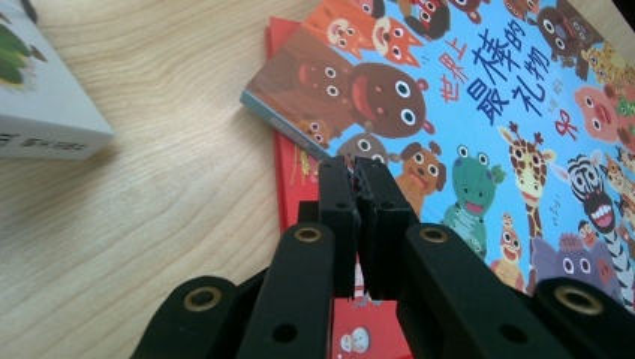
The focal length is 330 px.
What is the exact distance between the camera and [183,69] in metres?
0.149

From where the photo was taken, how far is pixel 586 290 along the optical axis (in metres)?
0.057

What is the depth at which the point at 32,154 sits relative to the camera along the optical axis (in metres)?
0.096

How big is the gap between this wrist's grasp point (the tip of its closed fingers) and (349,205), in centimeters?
3.4

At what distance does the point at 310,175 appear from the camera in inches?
5.78

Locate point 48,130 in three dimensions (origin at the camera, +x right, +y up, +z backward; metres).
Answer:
(-0.077, 0.014, -0.092)

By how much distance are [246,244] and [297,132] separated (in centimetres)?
5.3

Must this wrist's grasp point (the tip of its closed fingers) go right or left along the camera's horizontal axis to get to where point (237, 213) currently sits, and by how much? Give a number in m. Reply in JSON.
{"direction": "left", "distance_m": 0.045}

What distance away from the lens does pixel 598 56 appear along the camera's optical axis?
0.270m

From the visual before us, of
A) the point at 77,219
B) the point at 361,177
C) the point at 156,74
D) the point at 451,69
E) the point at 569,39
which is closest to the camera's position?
the point at 361,177

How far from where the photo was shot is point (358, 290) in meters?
0.140

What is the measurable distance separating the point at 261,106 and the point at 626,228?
261mm

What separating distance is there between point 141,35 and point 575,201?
26.7cm

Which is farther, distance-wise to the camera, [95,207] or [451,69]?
[451,69]

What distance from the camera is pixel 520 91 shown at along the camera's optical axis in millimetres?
213

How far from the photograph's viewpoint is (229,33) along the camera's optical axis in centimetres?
16.3

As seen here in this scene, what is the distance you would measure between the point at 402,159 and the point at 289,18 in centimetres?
10.1

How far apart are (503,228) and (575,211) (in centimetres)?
7.0

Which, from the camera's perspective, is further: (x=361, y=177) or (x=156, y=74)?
(x=156, y=74)

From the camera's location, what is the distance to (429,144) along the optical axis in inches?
6.61

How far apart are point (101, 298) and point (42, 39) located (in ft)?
0.320

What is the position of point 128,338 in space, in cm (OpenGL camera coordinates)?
(-6.6, -5.6, -11.3)

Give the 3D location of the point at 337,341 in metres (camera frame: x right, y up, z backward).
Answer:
(0.009, -0.066, -0.130)

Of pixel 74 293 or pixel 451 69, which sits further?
pixel 451 69

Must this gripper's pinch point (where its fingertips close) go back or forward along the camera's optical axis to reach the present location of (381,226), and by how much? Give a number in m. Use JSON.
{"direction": "back", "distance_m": 0.035}

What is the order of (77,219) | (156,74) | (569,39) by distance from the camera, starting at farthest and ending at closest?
(569,39) > (156,74) > (77,219)

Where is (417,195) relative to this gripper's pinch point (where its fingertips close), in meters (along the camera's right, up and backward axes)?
(0.038, -0.001, -0.042)
